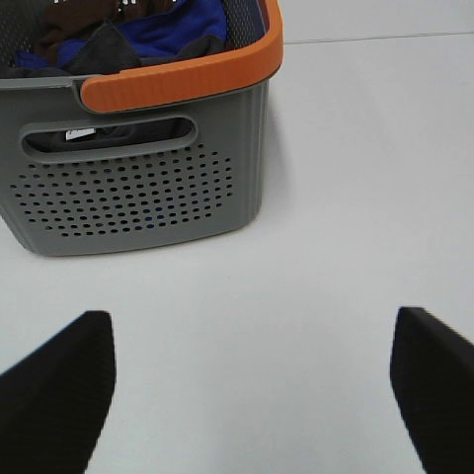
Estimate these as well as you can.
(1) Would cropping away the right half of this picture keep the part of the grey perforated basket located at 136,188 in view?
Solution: yes
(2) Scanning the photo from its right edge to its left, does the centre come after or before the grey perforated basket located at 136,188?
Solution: before
